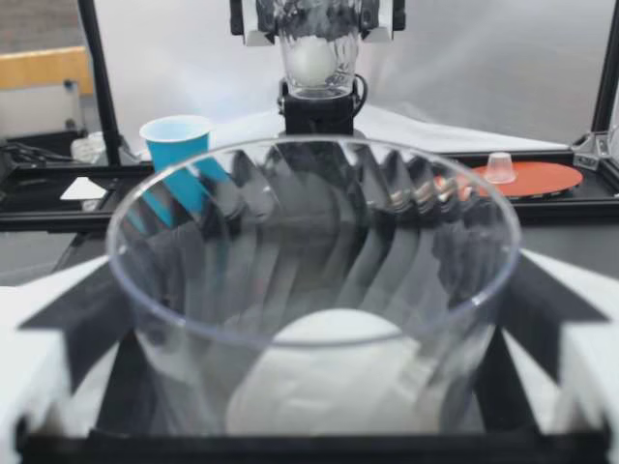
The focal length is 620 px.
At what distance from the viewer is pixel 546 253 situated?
0.722 metres

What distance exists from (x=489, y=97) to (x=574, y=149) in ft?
0.572

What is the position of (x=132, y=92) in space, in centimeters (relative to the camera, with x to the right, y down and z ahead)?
(-28.1, -24.0, 99.3)

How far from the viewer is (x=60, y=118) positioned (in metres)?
2.518

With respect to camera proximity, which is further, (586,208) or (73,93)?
(73,93)

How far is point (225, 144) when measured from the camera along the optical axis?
1066mm

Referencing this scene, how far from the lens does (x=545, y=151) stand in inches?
38.17

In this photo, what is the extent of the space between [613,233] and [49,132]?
6.731 ft

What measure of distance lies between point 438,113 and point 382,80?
0.397ft

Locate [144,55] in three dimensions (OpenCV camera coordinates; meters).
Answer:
(-0.255, -0.292, 0.971)

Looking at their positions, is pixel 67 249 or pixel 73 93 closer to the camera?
pixel 67 249

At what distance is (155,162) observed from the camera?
0.809m

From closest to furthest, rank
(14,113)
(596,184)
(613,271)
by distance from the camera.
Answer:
(613,271)
(596,184)
(14,113)

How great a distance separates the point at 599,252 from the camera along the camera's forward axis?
2.374 ft

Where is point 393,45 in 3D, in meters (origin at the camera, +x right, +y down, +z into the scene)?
(0.154, -0.346, 1.093)

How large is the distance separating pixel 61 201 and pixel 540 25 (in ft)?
2.524

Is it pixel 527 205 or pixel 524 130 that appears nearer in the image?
pixel 527 205

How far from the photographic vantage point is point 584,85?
0.962 m

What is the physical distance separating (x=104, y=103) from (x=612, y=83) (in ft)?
2.478

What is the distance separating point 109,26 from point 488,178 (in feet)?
1.956

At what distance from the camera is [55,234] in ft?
2.626

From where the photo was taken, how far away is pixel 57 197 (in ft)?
2.924

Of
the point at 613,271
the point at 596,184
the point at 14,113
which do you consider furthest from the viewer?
the point at 14,113
